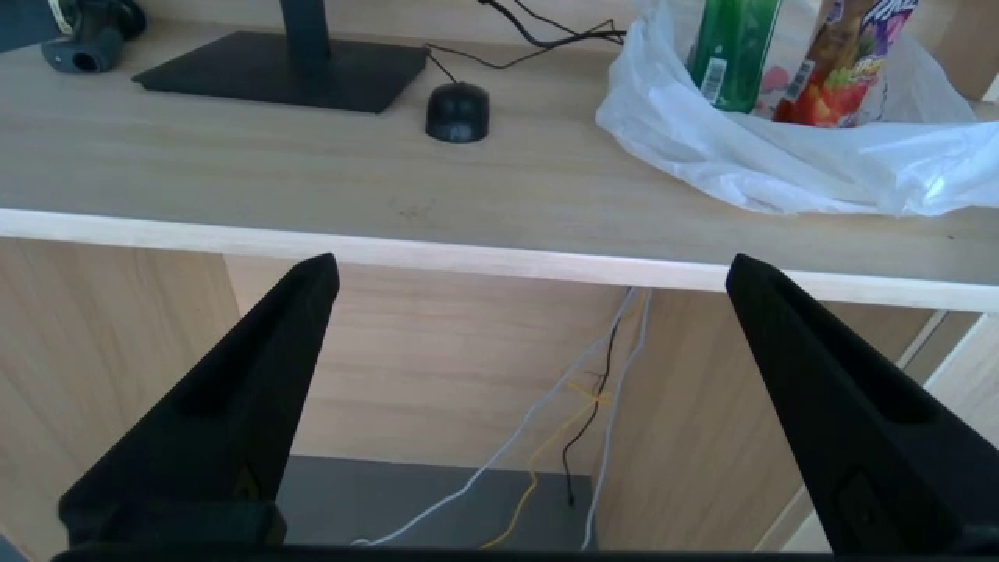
(1) to bring the black mouse to the white plastic shopping bag seen at column 910, row 164, closer to camera or farther from camera? Answer in JSON.
Solution: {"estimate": "closer"}
(2) The white plastic shopping bag seen at column 910, row 164 is the destination. Which way should the bottle be pushed: left or right? Answer in JSON.
Solution: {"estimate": "right"}
(3) Down or up: in the picture, where is the white plastic shopping bag seen at column 910, row 164 compared with the bottle? Answer in JSON.
Solution: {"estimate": "down"}
(4) From the camera's view, does the black mouse sit to the right or to the left of the white plastic shopping bag seen at column 910, row 164? Answer in JSON.
Solution: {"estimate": "left"}
